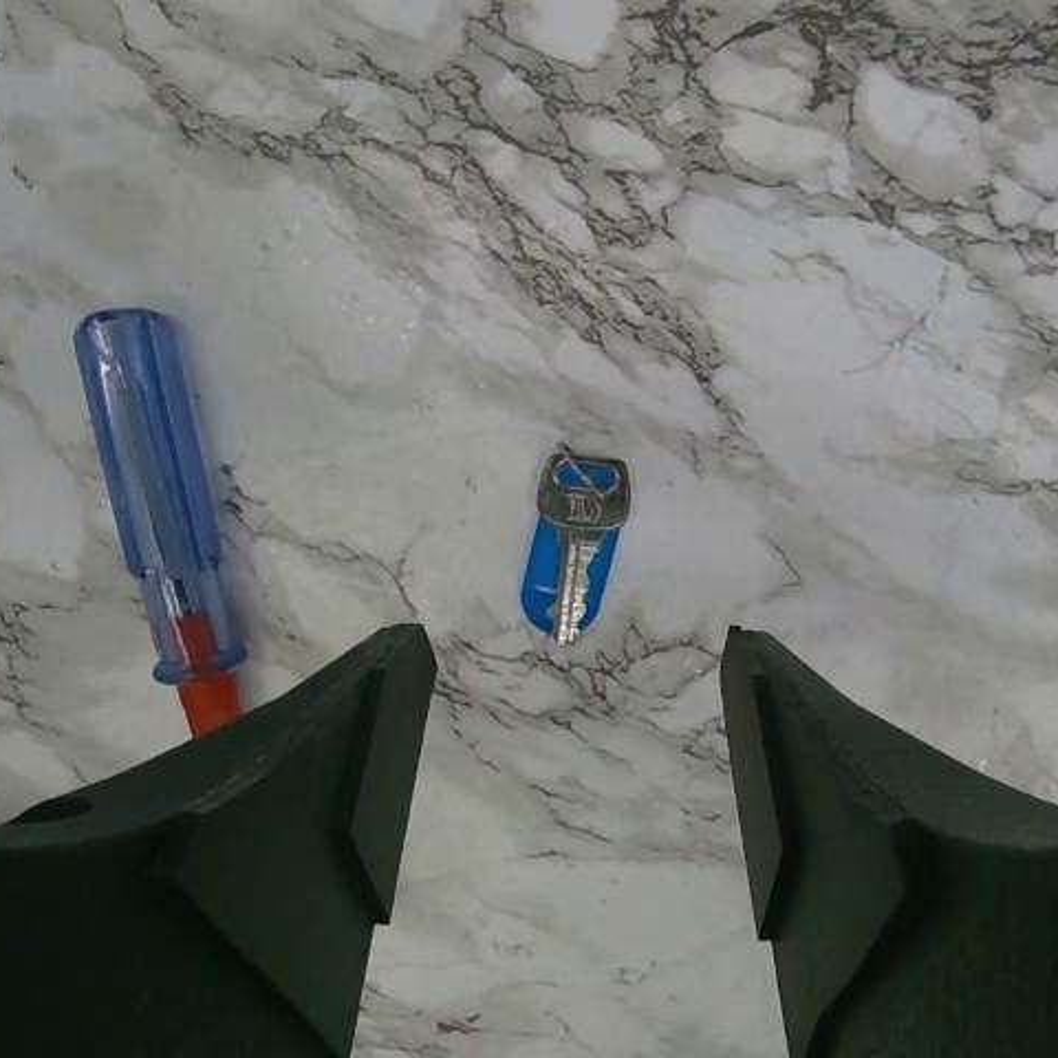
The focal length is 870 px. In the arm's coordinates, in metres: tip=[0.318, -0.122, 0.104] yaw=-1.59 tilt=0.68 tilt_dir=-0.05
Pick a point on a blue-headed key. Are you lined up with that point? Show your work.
Blue-headed key: at (585, 490)
Spot straight below the gripper: (582, 547)
Gap right in the image ≈ 0.001 m
Gap up in the image ≈ 0.016 m
Image right, in the arm's axes = (cos(yaw), sin(yaw)) = (cos(-1.59), sin(-1.59)) = (-0.019, -1.000)
Image up, in the arm's axes = (-sin(yaw), cos(yaw)) = (1.000, -0.019)
Move = gap right · image right + gap up · image up = 0.001 · (-0.019, -1.000) + 0.016 · (1.000, -0.019) = (0.016, -0.001) m
Target = tip + move = (0.318, -0.122) + (0.016, -0.001) = (0.334, -0.123) m
Length of the move = √(0.016² + (-0.001)²) = 0.016 m
Lined up (within 0.02 m)? 0.016 < 0.02, so yes
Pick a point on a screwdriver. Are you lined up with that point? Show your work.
Screwdriver: at (128, 347)
Spot straight below the gripper: (582, 547)
Gap right in the image ≈ -0.110 m
Gap up in the image ≈ 0.054 m
Image right, in the arm's axes = (cos(yaw), sin(yaw)) = (cos(-1.59), sin(-1.59)) = (-0.019, -1.000)
Image up, in the arm's axes = (-sin(yaw), cos(yaw)) = (1.000, -0.019)
Move = gap right · image right + gap up · image up = -0.110 · (-0.019, -1.000) + 0.054 · (1.000, -0.019) = (0.056, 0.109) m
Target = tip + move = (0.318, -0.122) + (0.056, 0.109) = (0.374, -0.013) m
Length of the move = √(0.056² + 0.109²) = 0.123 m
Lined up (within 0.02 m)? 0.123 ≥ 0.02, so no
